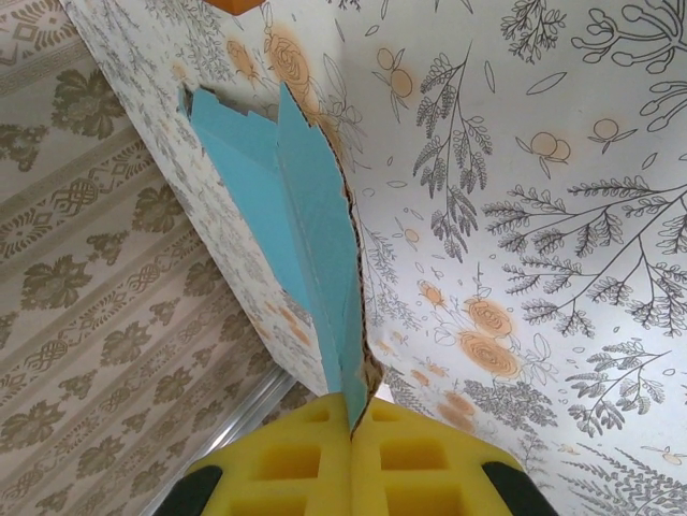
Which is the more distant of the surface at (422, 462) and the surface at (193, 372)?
surface at (193, 372)
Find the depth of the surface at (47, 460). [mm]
544
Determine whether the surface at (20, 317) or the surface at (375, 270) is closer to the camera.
surface at (375, 270)
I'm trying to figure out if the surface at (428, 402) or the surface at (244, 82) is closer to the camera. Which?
surface at (244, 82)
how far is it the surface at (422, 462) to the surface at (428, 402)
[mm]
355
